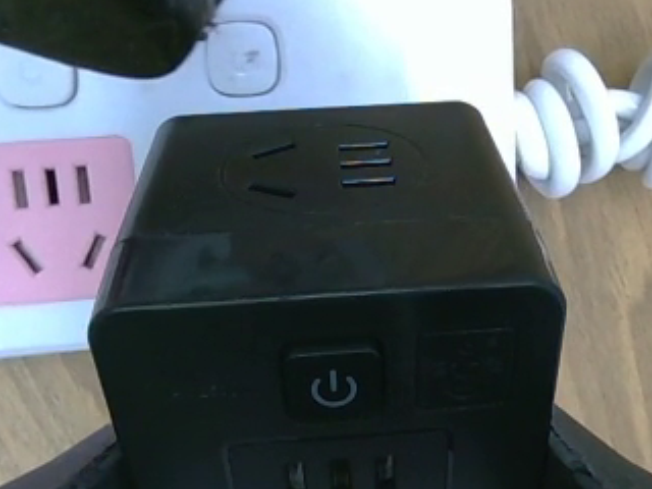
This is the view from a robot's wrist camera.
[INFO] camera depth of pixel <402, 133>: 13 centimeters
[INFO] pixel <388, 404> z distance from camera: 11 centimeters
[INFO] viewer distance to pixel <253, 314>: 10 centimeters
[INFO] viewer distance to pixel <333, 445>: 11 centimeters
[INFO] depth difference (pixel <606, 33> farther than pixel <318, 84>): 4 centimeters
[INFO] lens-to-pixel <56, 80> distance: 17 centimeters
